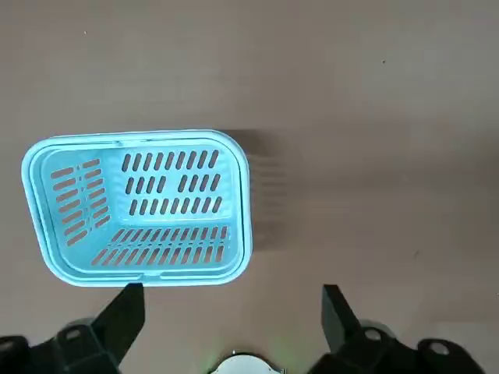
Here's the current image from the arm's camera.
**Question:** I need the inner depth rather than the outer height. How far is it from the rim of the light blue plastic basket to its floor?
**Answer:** 17.9 cm

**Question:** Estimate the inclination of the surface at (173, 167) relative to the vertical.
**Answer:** 87 deg

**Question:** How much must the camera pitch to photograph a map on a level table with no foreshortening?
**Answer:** 16 deg

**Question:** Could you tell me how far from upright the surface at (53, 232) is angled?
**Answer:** 12 deg

